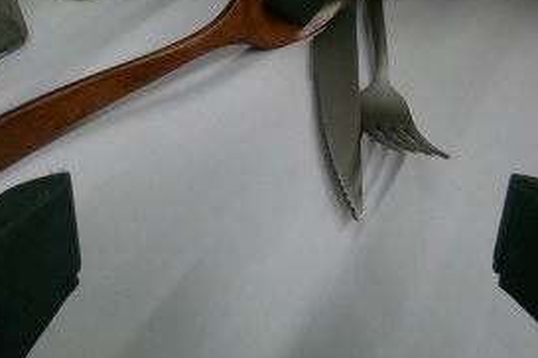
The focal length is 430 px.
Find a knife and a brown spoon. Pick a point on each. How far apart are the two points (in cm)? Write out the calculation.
Knife: at (334, 46), depth ≈ 20.0 cm
Brown spoon: at (12, 134), depth ≈ 14.7 cm
Gap across the image ≈ 12.9 cm
Depth gap = 20.0 − 14.7 = 5.3 cm
Distance = √(gap across the image² + depth gap²) = √(12.9² + 5.3²) = 13.9 cm
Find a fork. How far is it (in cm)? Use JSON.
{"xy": [389, 124], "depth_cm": 17.5}
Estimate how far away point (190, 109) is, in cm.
17.4
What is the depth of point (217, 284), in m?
0.134
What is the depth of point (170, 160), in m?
0.159
